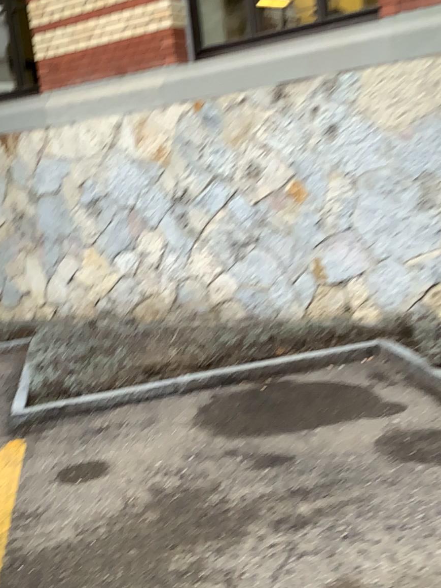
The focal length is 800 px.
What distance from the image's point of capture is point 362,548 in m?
2.74

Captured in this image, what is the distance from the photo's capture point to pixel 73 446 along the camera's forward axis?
4206 millimetres

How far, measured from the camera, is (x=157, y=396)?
478cm

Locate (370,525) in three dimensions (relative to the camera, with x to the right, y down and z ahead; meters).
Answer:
(0.53, 0.82, 2.89)

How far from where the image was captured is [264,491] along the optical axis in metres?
3.32

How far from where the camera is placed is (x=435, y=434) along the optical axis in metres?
3.63

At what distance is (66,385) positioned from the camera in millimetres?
4920

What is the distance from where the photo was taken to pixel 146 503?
3390 mm

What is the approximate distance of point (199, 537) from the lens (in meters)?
3.00

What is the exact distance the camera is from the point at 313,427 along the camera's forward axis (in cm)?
398
